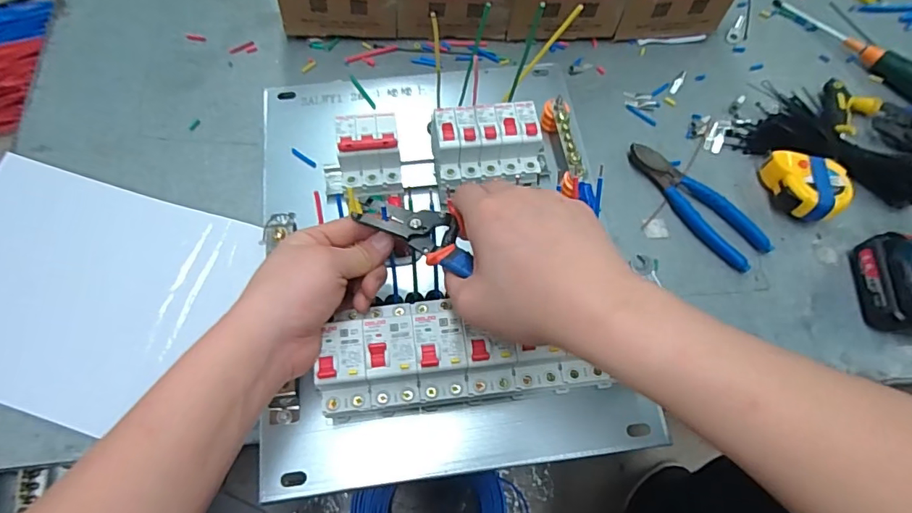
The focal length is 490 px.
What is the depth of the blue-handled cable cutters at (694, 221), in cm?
49.5
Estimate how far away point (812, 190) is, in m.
0.48
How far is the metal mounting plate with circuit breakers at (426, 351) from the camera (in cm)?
43.1
